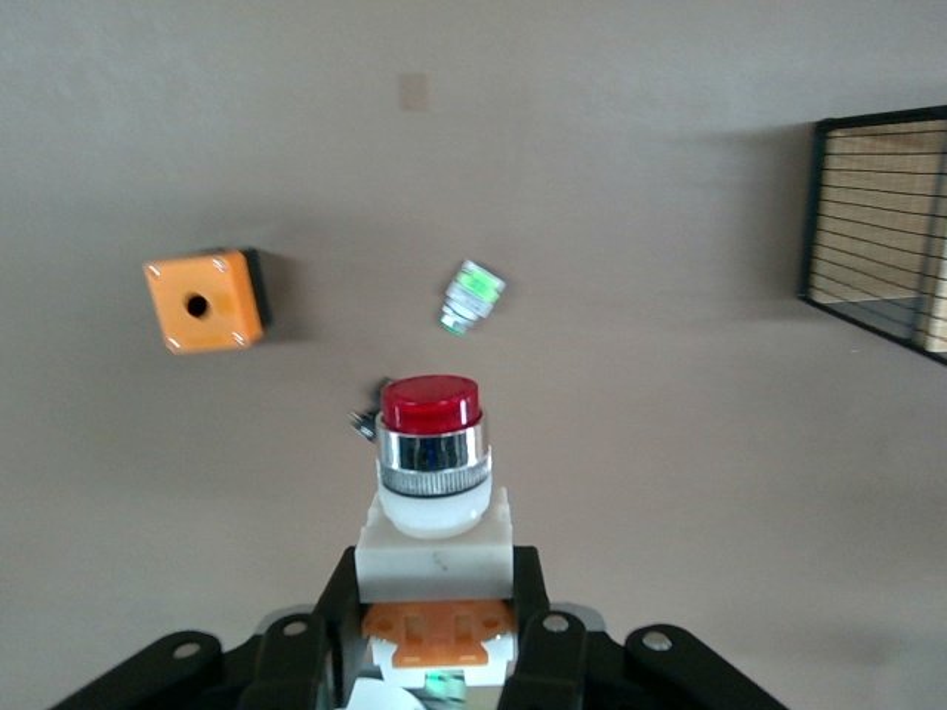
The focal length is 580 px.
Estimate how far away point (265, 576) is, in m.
0.654
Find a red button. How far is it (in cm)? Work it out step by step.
Pixel: (425, 406)
Edge pixels: (382, 404), (478, 404)
Size in the image = 478 - 382 = 96 px
True size ≈ 2.2 cm
Depth = focal length * true size / size in the image = 580 * 2.2 / 96 = 13.3 cm
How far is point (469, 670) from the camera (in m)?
0.143
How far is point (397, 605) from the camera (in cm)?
13.6
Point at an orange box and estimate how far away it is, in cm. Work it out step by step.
Pixel: (209, 296)
Edge pixels: (200, 254), (215, 349)
Size in the image = sqrt((215 - 200)^2 + (349 - 254)^2) = 96 px
True size ≈ 8.1 cm
Depth = focal length * true size / size in the image = 580 * 8.1 / 96 = 48.9 cm
